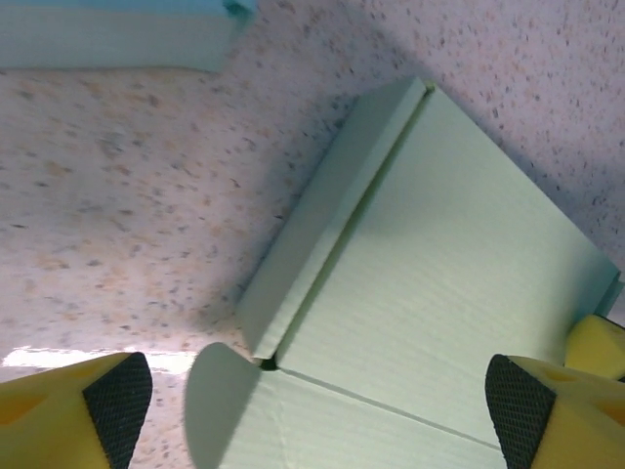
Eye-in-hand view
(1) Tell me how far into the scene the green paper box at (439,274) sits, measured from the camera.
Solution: It's 13.7 cm away.
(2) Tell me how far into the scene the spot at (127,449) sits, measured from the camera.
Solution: It's 8.4 cm away.
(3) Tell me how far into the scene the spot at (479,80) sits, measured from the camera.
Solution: It's 17.4 cm away.
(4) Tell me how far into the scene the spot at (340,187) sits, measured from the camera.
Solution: It's 12.7 cm away.
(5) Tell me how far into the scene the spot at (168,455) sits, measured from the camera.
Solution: It's 15.6 cm away.
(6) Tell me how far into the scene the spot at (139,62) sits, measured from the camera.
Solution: It's 11.8 cm away.
